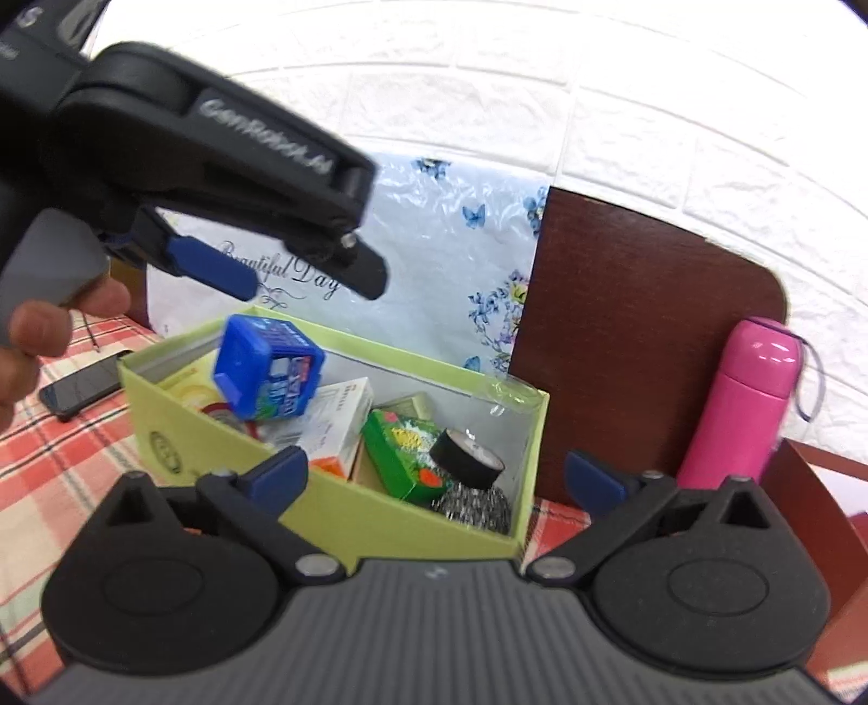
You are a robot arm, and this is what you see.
The estimated length of the black tape roll at pixel [468, 461] is four centimetres.
The pink flask at pixel [760, 363] has a depth from the camera of twenty centimetres.
The black tape roll at pixel [468, 461] and the pink flask at pixel [760, 363] sit about twenty centimetres from each other.
